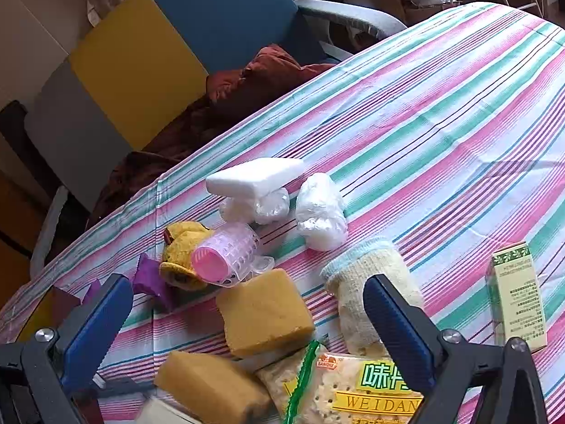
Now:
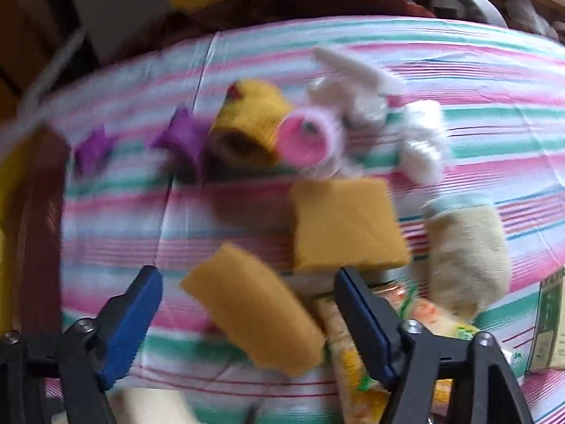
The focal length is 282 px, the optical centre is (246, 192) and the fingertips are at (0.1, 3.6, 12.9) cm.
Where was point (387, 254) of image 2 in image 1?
[289, 327]
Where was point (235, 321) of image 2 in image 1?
[187, 399]
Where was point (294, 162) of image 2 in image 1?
[211, 281]
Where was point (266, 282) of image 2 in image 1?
[205, 370]
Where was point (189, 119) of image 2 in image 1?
[149, 262]
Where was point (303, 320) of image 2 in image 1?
[237, 390]
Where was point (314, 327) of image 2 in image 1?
[256, 392]
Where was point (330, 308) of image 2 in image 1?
[267, 375]
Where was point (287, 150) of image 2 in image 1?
[203, 274]
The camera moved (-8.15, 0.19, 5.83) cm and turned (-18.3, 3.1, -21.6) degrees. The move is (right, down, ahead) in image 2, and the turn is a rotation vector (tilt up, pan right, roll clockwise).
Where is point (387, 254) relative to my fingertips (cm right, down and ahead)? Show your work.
In image 1: (289, 327)
Lens distortion: too large to triangulate
Depth by eye: about 13.6 cm
Right of the camera: about 7.6 cm
Down from the camera: about 3.4 cm
From the fingertips = (right, down, depth) - fingertips = (7.6, 3.4, 13.6) - (0.1, 3.6, 12.9) = (7.5, -0.2, 0.7) cm
Between the fingers? no
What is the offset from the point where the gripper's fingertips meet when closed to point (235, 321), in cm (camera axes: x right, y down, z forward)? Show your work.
In image 1: (187, 399)
Lens distortion: too large to triangulate
Depth by eye: about 11.6 cm
Right of the camera: about -0.5 cm
Down from the camera: about 5.8 cm
From the fingertips = (right, down, depth) - fingertips = (-0.5, 5.8, 11.6) - (0.1, 3.6, 12.9) = (-0.6, 2.2, -1.3) cm
Between the fingers? maybe
